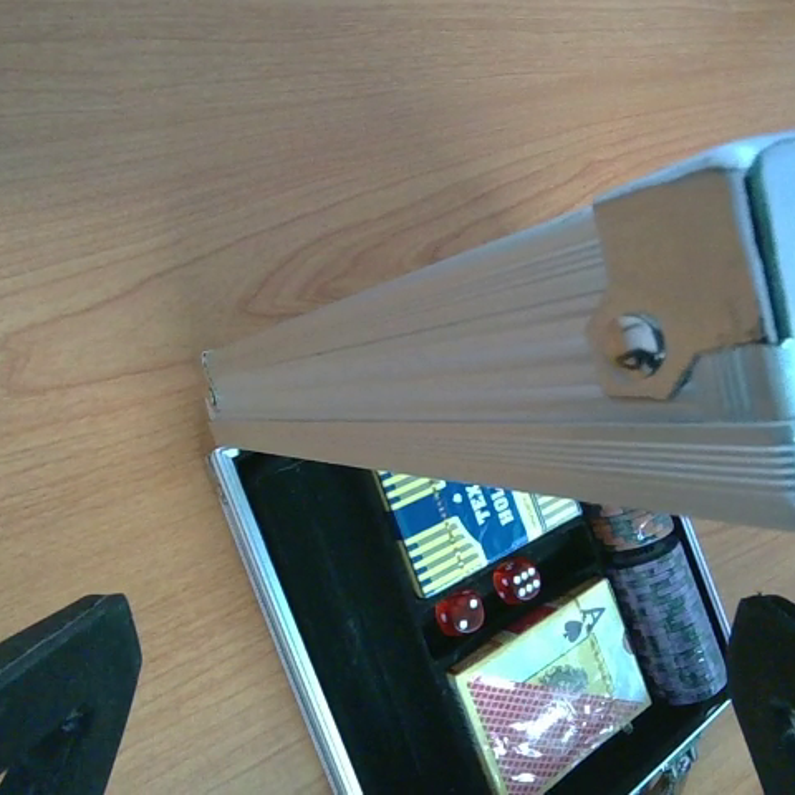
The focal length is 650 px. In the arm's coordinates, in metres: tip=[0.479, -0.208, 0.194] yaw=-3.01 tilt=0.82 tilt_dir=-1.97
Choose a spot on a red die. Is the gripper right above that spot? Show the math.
Red die: pixel (517, 578)
Where the gripper would land: (211, 590)
Gap right in the image ≈ 0.127 m
Gap up in the image ≈ 0.004 m
Image right, in the arm's axes = (cos(yaw), sin(yaw)) = (cos(-3.01), sin(-3.01)) = (-0.991, -0.131)
Image up, in the arm's axes = (-sin(yaw), cos(yaw)) = (0.131, -0.991)
Move = gap right × image right + gap up × image up = 0.127 × (-0.991, -0.131) + 0.004 × (0.131, -0.991) = (-0.125, -0.021) m
Target = tip + move = (0.479, -0.208) + (-0.125, -0.021) = (0.354, -0.229) m
Distance to move = √((-0.125)² + (-0.021)²) = 0.127 m
Lined up (within 0.02 m)? 0.127 ≥ 0.02, so no
